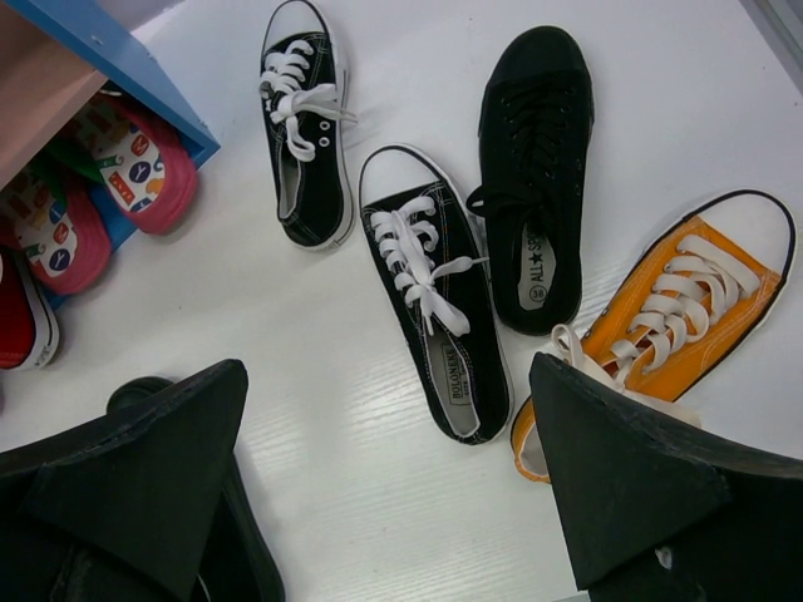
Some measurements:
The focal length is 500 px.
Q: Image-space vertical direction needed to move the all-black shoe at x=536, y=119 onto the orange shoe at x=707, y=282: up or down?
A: Down.
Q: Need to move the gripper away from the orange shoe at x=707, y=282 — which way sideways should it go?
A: Left.
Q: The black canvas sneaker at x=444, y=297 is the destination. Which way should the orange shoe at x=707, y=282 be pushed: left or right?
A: Left.
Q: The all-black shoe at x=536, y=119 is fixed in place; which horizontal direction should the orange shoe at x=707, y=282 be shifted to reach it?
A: Left.
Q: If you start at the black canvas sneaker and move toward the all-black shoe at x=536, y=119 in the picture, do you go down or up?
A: Up.
